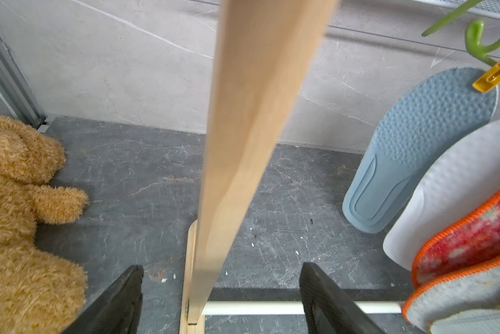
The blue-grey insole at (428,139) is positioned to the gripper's right.
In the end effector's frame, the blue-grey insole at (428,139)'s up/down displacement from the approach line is 3 mm up.
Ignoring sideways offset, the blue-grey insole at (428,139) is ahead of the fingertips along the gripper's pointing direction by 160 mm.
